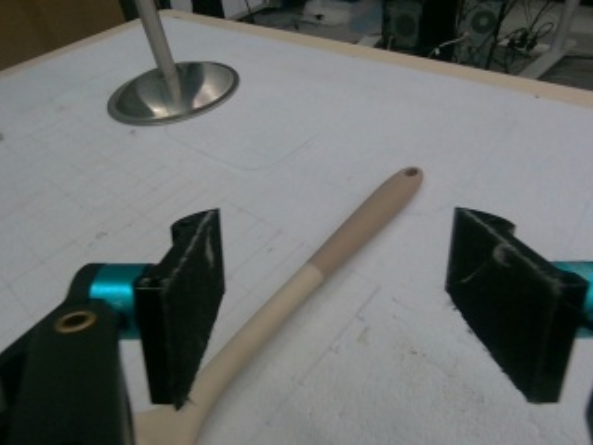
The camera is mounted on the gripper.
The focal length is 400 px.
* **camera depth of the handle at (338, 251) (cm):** 24
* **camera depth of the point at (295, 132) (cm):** 36
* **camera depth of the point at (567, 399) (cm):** 18
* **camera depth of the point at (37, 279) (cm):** 26
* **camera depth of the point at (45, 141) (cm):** 40
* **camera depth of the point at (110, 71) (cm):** 52
